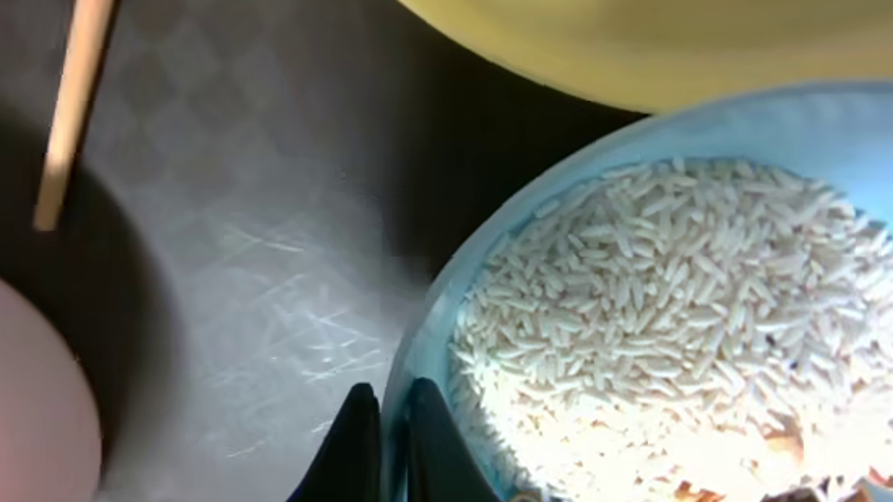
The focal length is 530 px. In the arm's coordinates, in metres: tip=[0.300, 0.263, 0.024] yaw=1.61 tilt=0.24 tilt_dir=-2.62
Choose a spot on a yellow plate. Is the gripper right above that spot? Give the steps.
Yellow plate: at (650, 26)
Where the gripper would land: (398, 350)
Gap right in the image ≈ 0.048 m
Gap up in the image ≈ 0.072 m
Image right, in the arm's axes = (cos(yaw), sin(yaw)) = (cos(1.61), sin(1.61)) = (-0.039, 0.999)
Image up, in the arm's axes = (-sin(yaw), cos(yaw)) = (-0.999, -0.039)
Move = gap right × image right + gap up × image up = 0.048 × (-0.039, 0.999) + 0.072 × (-0.999, -0.039) = (-0.074, 0.045) m
New position = tip + move = (0.300, 0.263) + (-0.074, 0.045) = (0.226, 0.308) m
Length of the move = √((-0.074)² + 0.045²) = 0.087 m
Lined up (within 0.02 m)? 0.087 ≥ 0.02, so no
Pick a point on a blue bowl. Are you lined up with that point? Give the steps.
Blue bowl: at (822, 130)
Where the gripper would land: (398, 350)
Gap right in the image ≈ 0.074 m
Gap up in the image ≈ 0.053 m
Image right, in the arm's axes = (cos(yaw), sin(yaw)) = (cos(1.61), sin(1.61)) = (-0.039, 0.999)
Image up, in the arm's axes = (-sin(yaw), cos(yaw)) = (-0.999, -0.039)
Move = gap right × image right + gap up × image up = 0.074 × (-0.039, 0.999) + 0.053 × (-0.999, -0.039) = (-0.056, 0.072) m
New position = tip + move = (0.300, 0.263) + (-0.056, 0.072) = (0.244, 0.335) m
Length of the move = √((-0.056)² + 0.072²) = 0.091 m
Lined up (within 0.02 m)? 0.091 ≥ 0.02, so no
